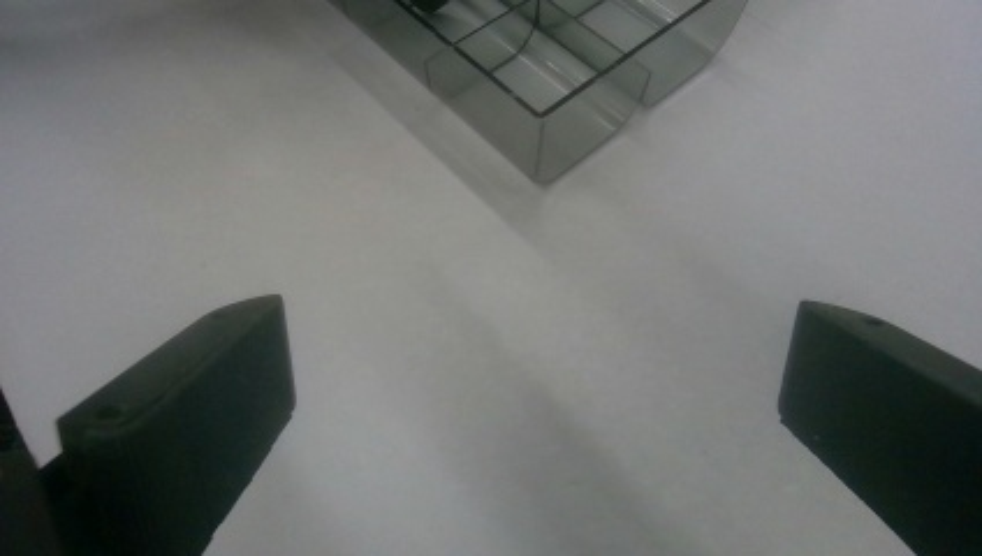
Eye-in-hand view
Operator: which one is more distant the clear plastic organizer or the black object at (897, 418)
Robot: the clear plastic organizer
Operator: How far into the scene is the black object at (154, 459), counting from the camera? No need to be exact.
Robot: 67 mm
